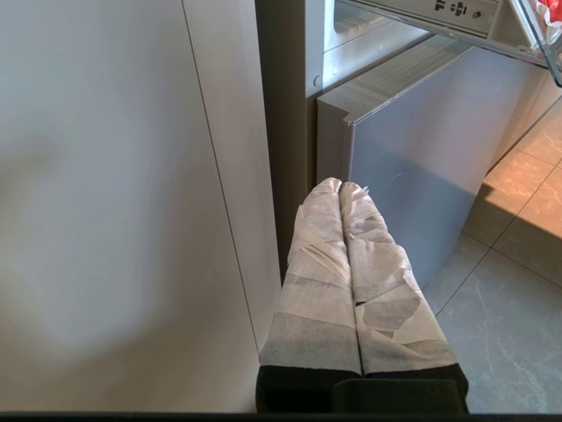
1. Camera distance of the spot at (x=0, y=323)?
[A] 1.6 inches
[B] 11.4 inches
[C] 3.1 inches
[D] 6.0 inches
[B] 11.4 inches
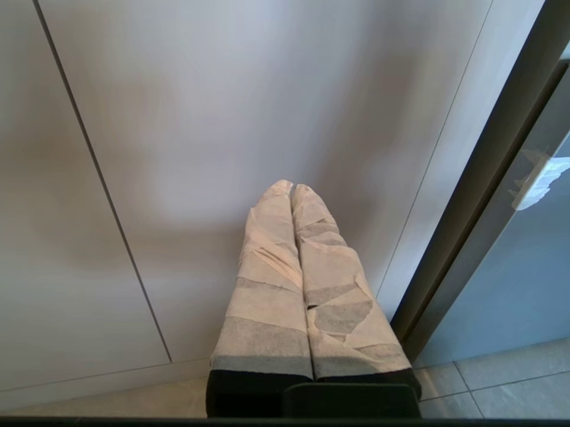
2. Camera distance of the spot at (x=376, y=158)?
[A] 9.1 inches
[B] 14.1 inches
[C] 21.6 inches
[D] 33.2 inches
[C] 21.6 inches
